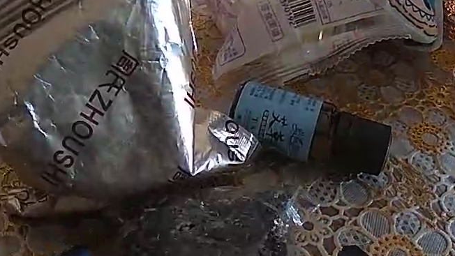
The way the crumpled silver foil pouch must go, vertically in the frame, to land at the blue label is down.
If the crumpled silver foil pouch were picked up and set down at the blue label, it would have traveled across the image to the right.
